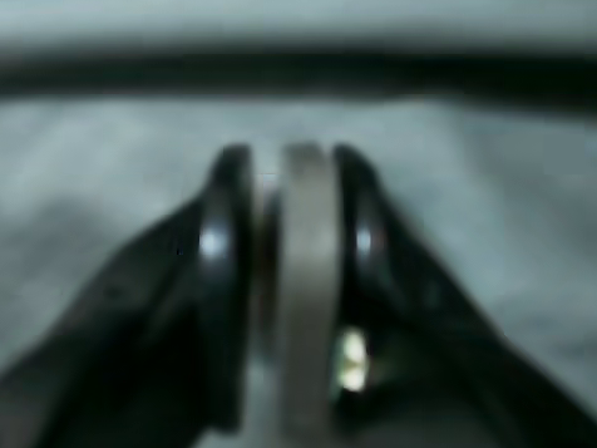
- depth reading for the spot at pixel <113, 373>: 7.2 cm
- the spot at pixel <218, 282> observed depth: 8.8 cm
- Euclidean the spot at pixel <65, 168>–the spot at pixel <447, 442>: 11.4 cm
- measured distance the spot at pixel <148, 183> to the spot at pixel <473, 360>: 9.6 cm
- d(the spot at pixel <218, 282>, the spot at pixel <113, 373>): 2.0 cm
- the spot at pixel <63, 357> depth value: 7.1 cm
